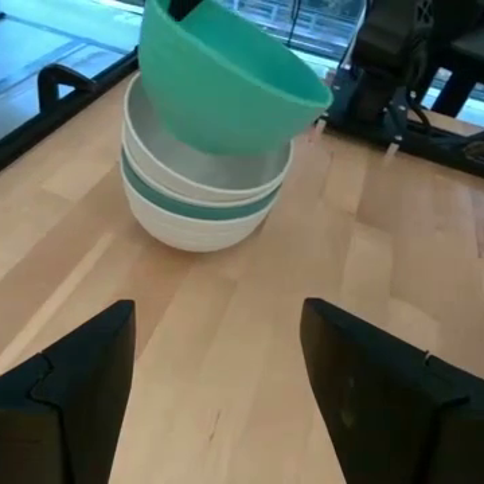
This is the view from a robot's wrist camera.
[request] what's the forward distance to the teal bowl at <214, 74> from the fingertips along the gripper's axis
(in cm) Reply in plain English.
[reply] Ignoring sideways offset, the teal bowl at <214, 74> is ahead of the fingertips along the gripper's axis by 18 centimetres.
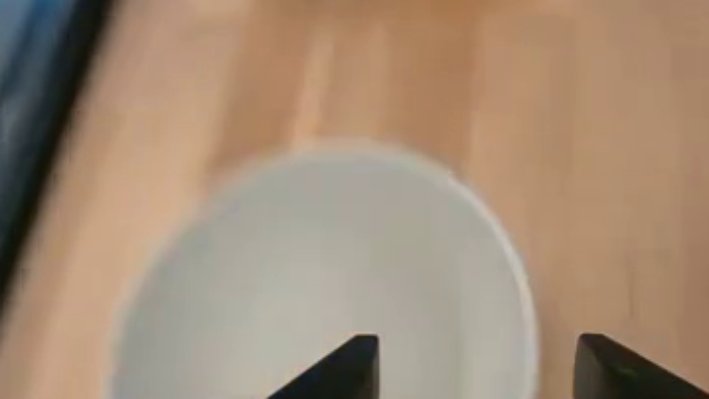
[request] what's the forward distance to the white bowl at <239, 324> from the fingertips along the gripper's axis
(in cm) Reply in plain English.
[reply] Ignoring sideways offset, the white bowl at <239, 324> is ahead of the fingertips along the gripper's axis by 14 centimetres.
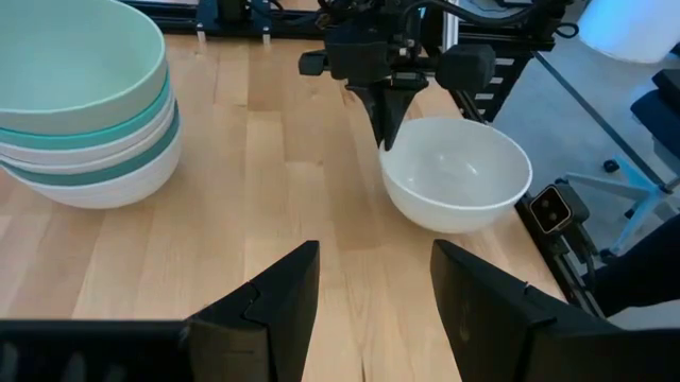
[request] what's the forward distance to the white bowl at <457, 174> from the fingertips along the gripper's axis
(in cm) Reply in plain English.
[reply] Ignoring sideways offset, the white bowl at <457, 174> is ahead of the fingertips along the gripper's axis by 28 centimetres.
